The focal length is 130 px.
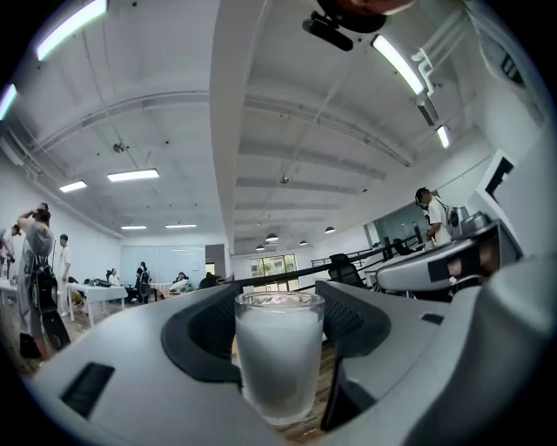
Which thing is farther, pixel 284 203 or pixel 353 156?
pixel 284 203

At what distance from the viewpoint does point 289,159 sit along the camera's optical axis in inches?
122.33

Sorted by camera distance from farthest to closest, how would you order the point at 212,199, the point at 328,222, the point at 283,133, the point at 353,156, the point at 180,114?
the point at 328,222 > the point at 212,199 > the point at 353,156 > the point at 283,133 > the point at 180,114

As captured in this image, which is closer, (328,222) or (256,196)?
(256,196)

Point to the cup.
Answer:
(278,358)

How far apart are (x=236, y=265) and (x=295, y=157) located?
6.970 meters

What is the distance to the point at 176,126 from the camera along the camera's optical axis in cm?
182.7

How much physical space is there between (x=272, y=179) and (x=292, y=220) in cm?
361.3

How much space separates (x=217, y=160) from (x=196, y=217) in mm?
5389

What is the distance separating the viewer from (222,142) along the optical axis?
996mm

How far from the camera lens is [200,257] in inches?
204.66

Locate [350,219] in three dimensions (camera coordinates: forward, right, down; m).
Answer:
(6.709, 4.000, -0.133)

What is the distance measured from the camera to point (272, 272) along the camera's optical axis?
8029 millimetres

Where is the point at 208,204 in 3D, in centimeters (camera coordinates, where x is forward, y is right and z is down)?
(481.5, -271.0, -67.8)

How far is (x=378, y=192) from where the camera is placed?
17.457ft

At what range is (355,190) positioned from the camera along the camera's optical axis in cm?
555.3

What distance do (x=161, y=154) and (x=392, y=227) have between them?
10.138 meters

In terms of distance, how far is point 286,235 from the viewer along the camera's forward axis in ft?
28.907
